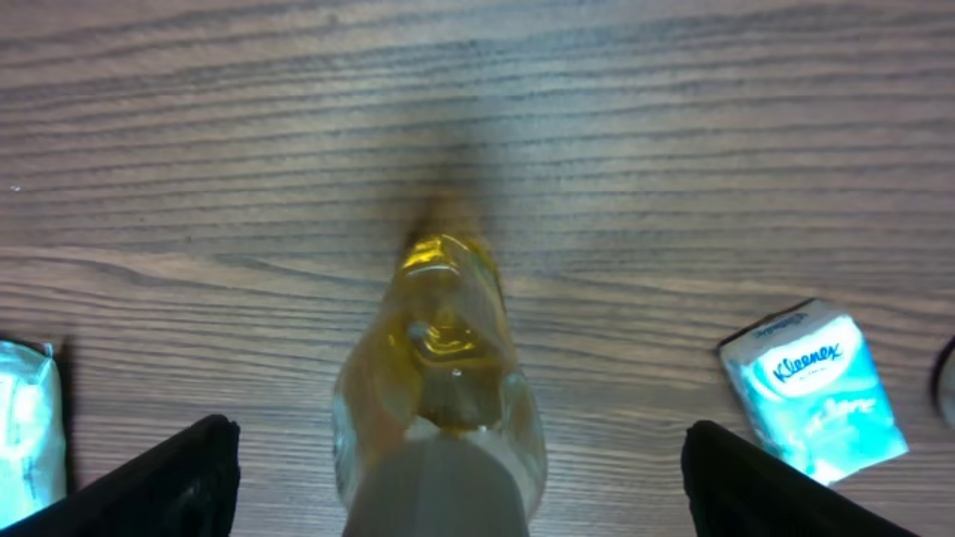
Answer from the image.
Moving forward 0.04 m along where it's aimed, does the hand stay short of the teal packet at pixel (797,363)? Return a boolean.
true
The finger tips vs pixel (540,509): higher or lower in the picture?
The finger tips are higher in the picture.
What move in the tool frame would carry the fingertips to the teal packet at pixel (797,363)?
Go 0.138 m to the right, 0.051 m down and 0.097 m forward.
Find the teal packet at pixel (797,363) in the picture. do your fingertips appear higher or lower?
The fingertips are lower in the picture.
